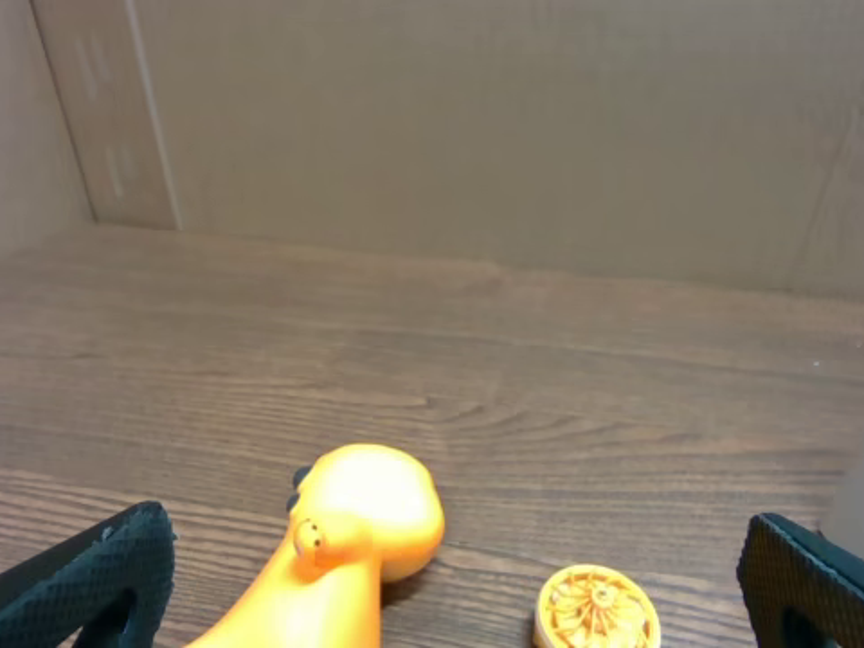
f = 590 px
How far do I shift left or right to line up with the yellow disc located at 593,605, in metres? Format: JSON Count right as positive.

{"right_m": 0.056}

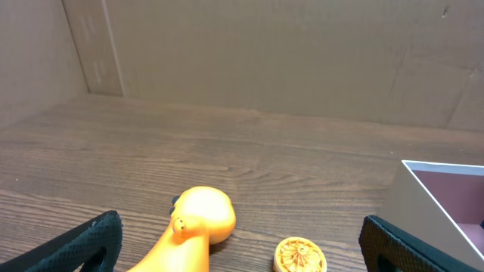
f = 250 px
How far do I shift left or right to line up with the orange toy located at 200,227, in metres? Format: JSON Use signs: + is right.

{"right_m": -0.038}

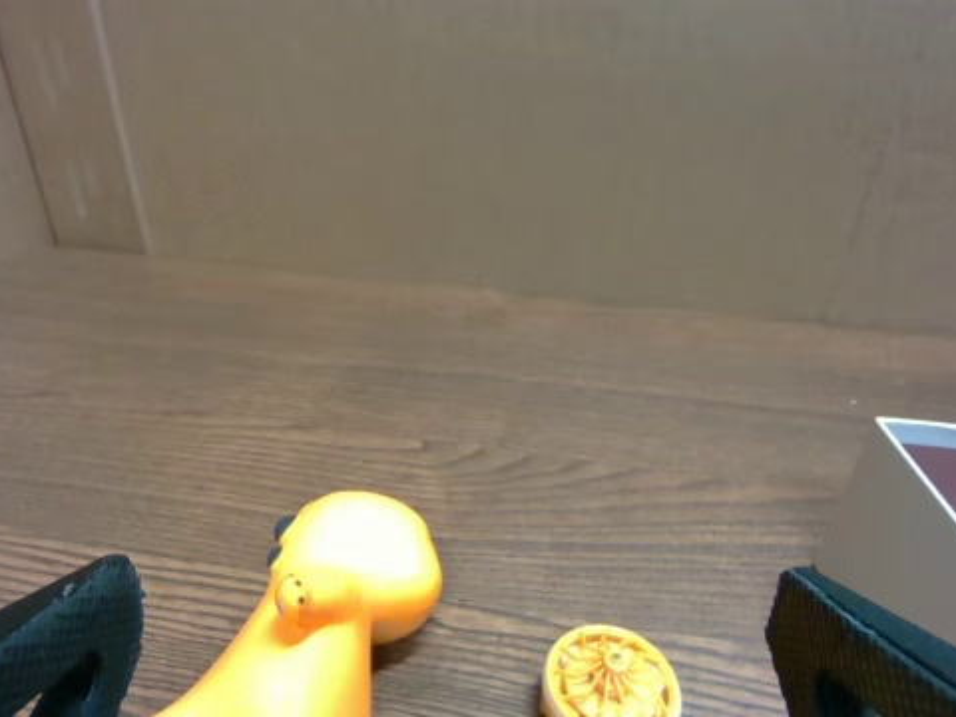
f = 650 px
How far do I shift left or right to line up with the orange toy located at 353,586, in metres? Format: JSON Positive means right.

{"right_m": -0.038}

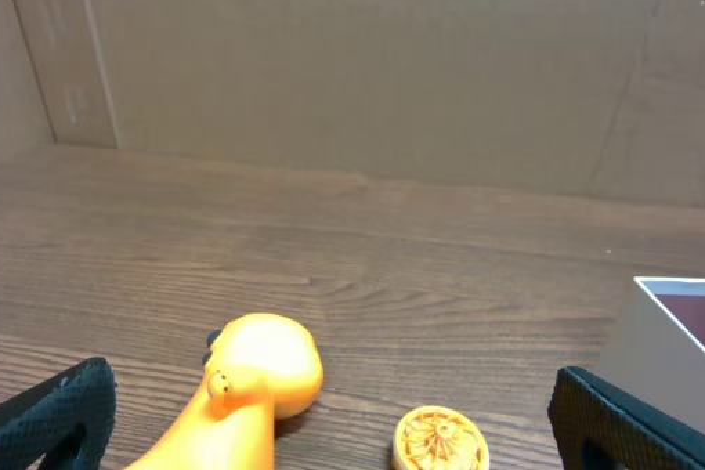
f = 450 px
How far do I shift left or right to line up with the yellow disc located at 437,437, in metres? Format: JSON Count right as positive.

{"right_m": 0.056}

